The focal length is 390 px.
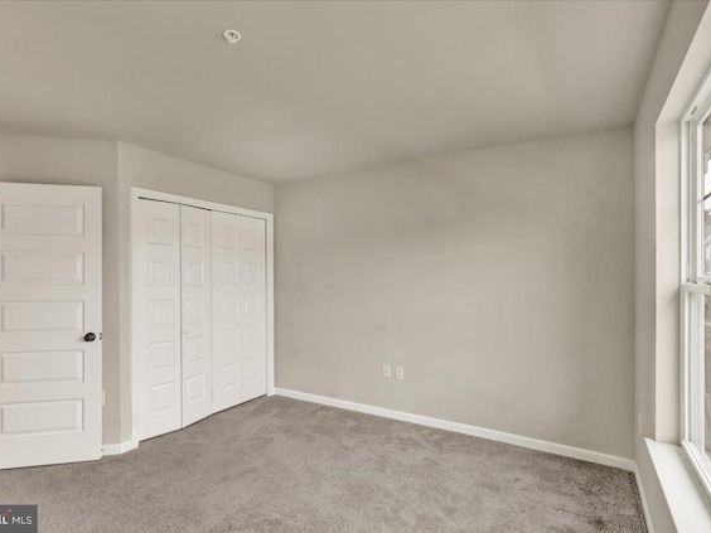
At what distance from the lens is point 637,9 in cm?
163

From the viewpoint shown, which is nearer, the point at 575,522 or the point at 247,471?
the point at 575,522

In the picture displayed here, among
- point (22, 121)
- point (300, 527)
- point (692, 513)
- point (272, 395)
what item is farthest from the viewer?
point (272, 395)

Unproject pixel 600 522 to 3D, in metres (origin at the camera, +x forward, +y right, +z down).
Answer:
(2.23, 1.40, 1.46)

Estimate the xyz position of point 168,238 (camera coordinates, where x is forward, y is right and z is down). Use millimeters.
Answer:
(3561, -1710, -254)

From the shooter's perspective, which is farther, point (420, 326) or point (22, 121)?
point (420, 326)

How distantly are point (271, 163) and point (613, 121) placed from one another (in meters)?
2.84

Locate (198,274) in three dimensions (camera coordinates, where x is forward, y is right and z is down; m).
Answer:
(3.84, -1.55, 0.07)

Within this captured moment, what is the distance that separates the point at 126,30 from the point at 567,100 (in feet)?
8.13

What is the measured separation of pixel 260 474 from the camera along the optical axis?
2.78 meters

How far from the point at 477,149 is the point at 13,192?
3.66 meters

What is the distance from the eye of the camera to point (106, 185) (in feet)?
10.3

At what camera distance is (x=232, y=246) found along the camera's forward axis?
4215mm

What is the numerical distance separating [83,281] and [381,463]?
266 cm

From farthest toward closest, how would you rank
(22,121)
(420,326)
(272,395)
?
(272,395) > (420,326) > (22,121)

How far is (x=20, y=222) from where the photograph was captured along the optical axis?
9.45ft

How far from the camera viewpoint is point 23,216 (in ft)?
9.46

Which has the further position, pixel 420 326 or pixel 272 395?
pixel 272 395

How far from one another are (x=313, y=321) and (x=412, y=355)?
1243 mm

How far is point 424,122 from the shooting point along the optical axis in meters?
2.85

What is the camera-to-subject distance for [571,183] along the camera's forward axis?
3.04 m

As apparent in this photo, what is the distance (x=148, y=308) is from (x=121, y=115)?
1.60 meters

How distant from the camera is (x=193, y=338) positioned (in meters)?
3.79
